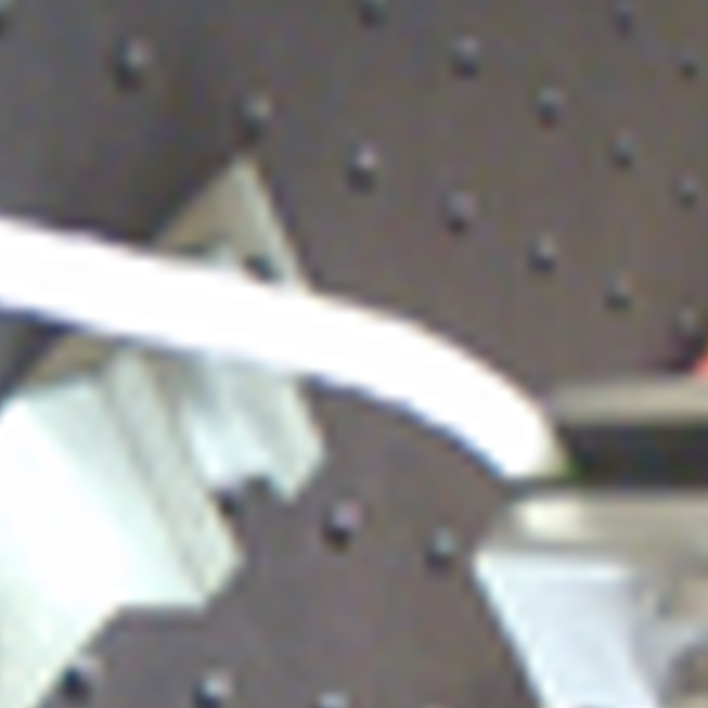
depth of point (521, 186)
Looks like 27.5 cm.
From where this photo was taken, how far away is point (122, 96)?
Roughly 21.5 cm.
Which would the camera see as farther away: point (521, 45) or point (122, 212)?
That would be point (521, 45).
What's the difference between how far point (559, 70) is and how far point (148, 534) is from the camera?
Close to 10.2 cm.
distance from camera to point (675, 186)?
The depth is 31.1 cm.
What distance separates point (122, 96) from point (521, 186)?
Around 9.2 cm, point to point.
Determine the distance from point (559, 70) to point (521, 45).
Roughly 1.2 cm.
